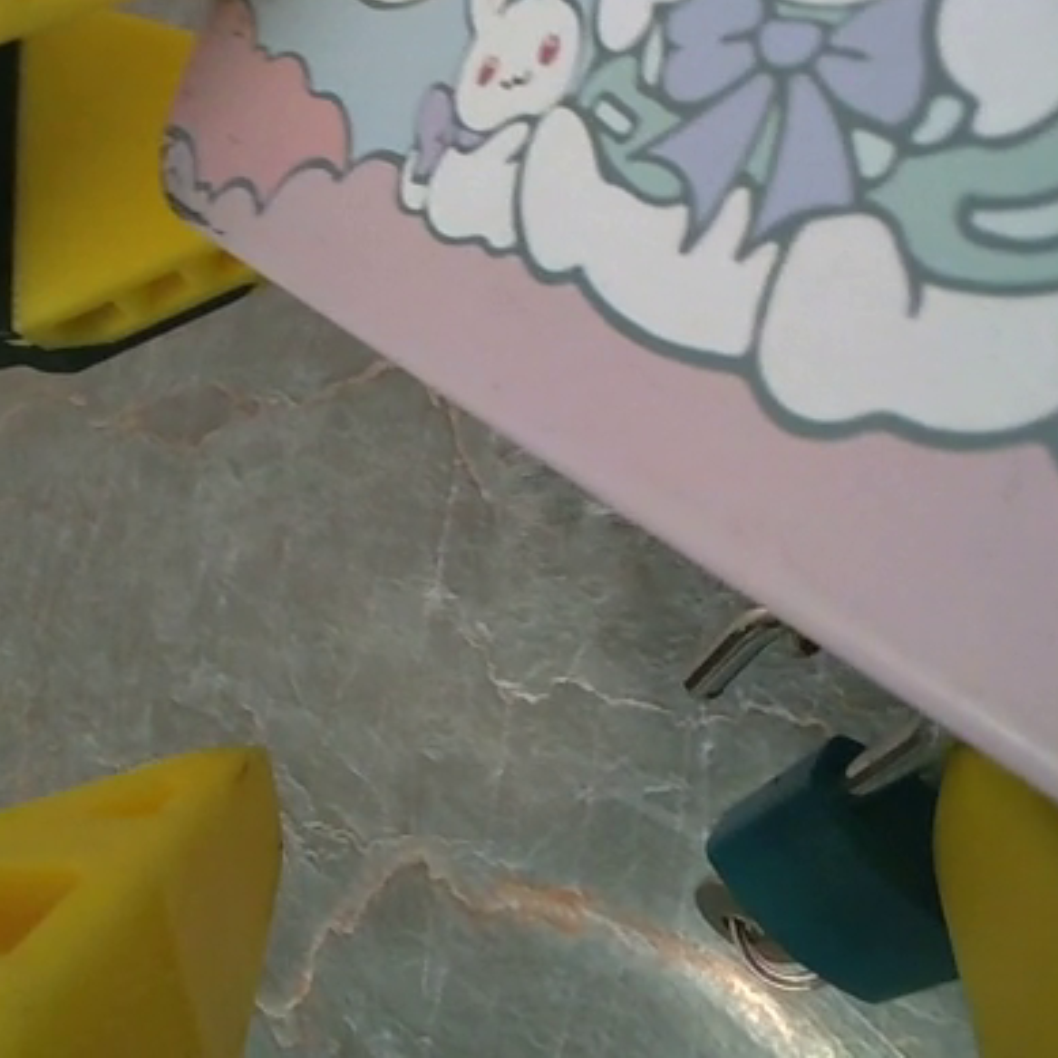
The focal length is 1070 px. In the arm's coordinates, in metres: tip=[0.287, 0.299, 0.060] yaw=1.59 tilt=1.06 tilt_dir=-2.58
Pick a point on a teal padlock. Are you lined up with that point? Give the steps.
Teal padlock: pixel (828, 866)
Spot straight below the gripper: (775, 802)
Offset right in the image ≈ 0.005 m
Offset up in the image ≈ -0.006 m
Image right, in the arm's axes = (cos(yaw), sin(yaw)) = (cos(1.59), sin(1.59)) = (-0.019, 1.000)
Image up, in the arm's axes = (-sin(yaw), cos(yaw)) = (-1.000, -0.019)
Move = offset right × image right + offset up × image up = 0.005 × (-0.019, 1.000) + (-0.006) × (-1.000, -0.019) = (0.006, 0.005) m
Target = tip + move = (0.287, 0.299) + (0.006, 0.005) = (0.293, 0.304) m
Distance to move = √(0.006² + 0.005²) = 0.008 m
Lined up (within 0.02 m)? 0.008 < 0.02, so yes
